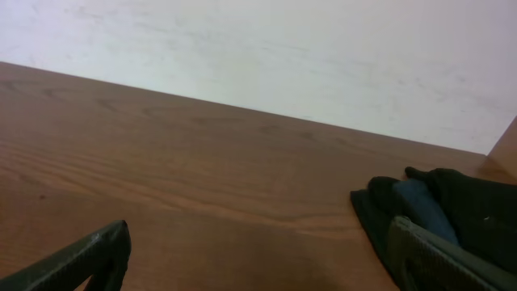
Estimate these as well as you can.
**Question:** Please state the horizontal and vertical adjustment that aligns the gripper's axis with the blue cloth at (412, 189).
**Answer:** right 23.8 cm, then down 15.8 cm

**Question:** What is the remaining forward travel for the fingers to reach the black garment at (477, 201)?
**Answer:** 23.5 cm

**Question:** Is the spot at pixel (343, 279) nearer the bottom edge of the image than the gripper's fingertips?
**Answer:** yes

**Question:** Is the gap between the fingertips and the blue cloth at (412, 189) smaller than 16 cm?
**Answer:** no

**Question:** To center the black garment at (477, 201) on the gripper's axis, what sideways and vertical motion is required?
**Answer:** right 31.5 cm, then down 15.8 cm

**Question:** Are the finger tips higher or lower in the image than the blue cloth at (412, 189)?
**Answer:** lower

